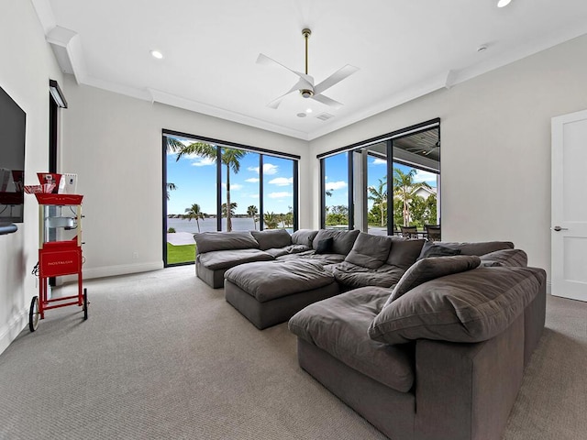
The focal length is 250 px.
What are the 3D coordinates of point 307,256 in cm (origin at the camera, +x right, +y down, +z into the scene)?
(23, 58, 404)

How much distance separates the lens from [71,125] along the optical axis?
12.6ft

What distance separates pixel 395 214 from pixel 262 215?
3.06m

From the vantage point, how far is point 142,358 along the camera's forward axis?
180 centimetres

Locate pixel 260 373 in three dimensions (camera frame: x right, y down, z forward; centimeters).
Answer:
(-21, 100, 162)

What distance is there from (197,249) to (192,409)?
124 inches

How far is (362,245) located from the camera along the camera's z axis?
3473 mm

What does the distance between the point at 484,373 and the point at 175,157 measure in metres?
5.53

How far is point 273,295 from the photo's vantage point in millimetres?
2279

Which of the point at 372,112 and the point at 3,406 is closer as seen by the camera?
the point at 3,406

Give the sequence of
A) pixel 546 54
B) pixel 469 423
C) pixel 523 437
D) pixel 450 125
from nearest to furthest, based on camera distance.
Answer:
1. pixel 469 423
2. pixel 523 437
3. pixel 546 54
4. pixel 450 125

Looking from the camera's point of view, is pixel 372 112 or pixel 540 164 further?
pixel 372 112

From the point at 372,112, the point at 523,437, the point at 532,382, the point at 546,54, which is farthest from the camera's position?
the point at 372,112

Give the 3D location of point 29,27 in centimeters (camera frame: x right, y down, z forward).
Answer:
(-253, -184, 240)

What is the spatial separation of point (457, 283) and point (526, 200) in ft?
10.9

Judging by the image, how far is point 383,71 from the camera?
382 cm

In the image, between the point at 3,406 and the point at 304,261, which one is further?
the point at 304,261

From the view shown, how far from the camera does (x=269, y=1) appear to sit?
8.35 ft

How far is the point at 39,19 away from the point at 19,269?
2.66m

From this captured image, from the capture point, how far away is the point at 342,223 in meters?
6.32

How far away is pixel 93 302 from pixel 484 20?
216 inches

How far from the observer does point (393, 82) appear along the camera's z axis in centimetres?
414

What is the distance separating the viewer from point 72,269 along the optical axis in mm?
2432
